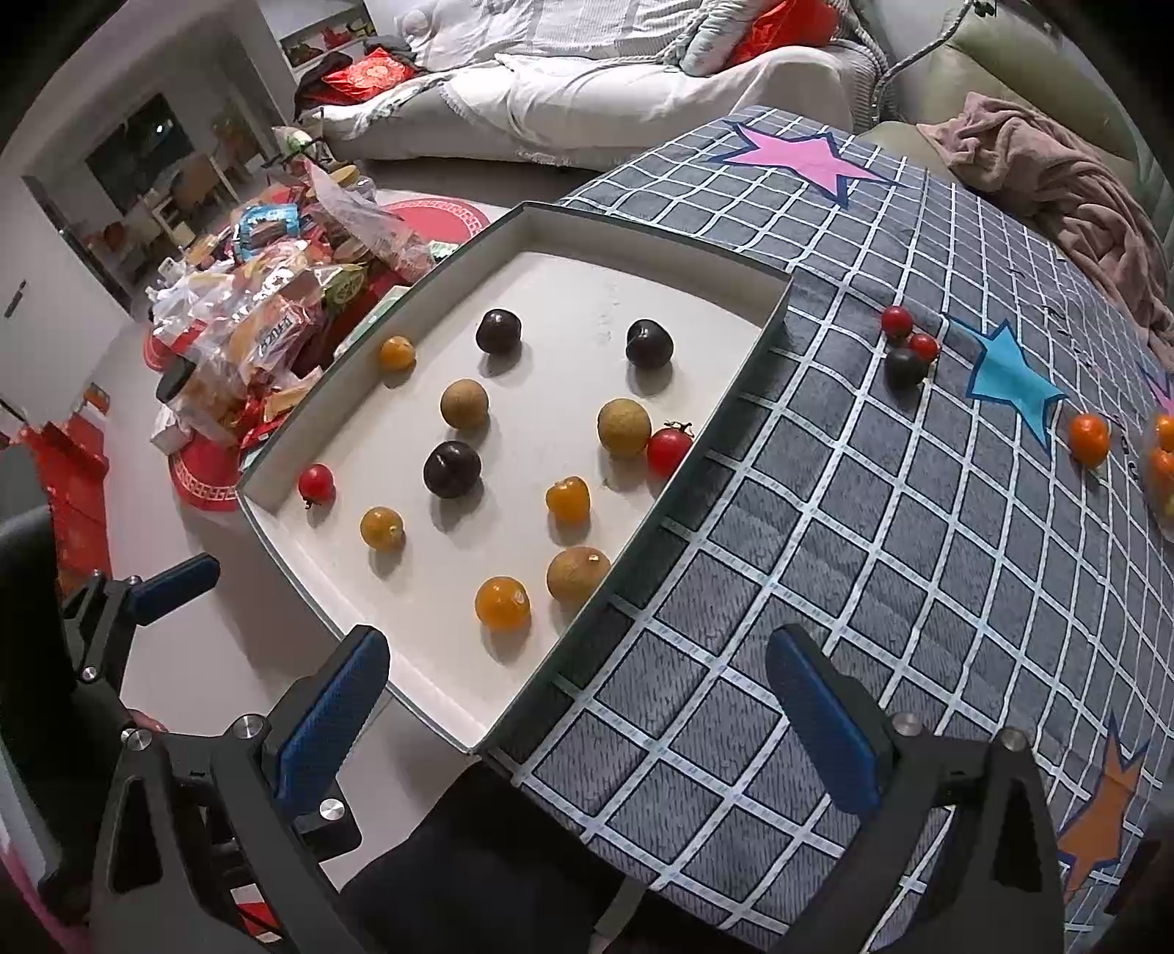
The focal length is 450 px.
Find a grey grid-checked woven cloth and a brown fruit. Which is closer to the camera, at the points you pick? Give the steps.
Grey grid-checked woven cloth: at (682, 780), depth ≈ 15.6 cm
Brown fruit: at (625, 428), depth ≈ 20.1 cm
Compare the depths: 15.6 < 20.1
Closer: grey grid-checked woven cloth
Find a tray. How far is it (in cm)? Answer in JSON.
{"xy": [577, 276], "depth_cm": 28.2}
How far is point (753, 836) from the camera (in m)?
0.139
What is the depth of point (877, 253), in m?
0.263
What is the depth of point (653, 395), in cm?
23.1
